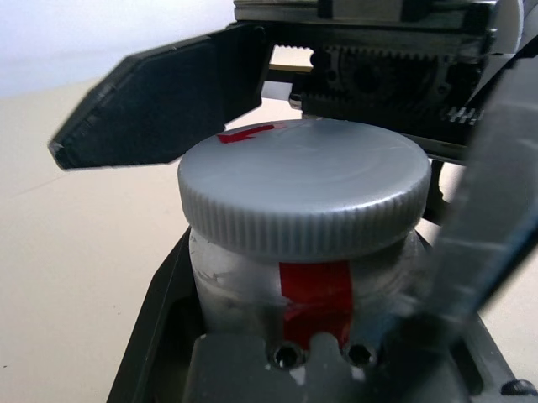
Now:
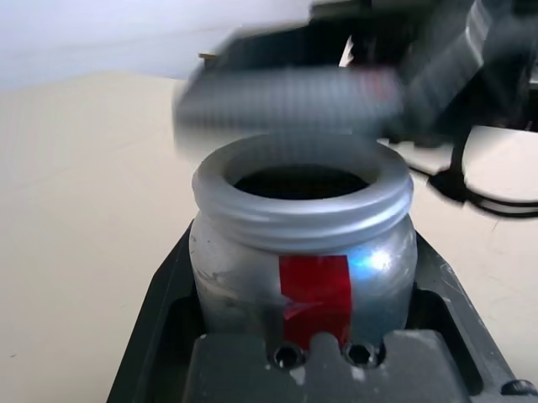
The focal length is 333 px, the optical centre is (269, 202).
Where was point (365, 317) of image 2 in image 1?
on the gripper
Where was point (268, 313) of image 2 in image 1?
on the gripper
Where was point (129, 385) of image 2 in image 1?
on the gripper
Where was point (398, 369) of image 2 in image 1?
on the gripper
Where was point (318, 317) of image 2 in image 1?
on the gripper
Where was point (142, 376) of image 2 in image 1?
on the gripper
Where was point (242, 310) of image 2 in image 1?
on the gripper
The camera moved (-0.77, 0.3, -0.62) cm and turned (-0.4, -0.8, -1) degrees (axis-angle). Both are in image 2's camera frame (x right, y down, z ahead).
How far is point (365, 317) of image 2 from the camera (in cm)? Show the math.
In image 1: it moves with the camera, so can't triangulate
Depth by eye ≈ 7.0 cm
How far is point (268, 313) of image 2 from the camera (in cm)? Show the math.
In image 1: it moves with the camera, so can't triangulate
Depth by eye ≈ 6.8 cm
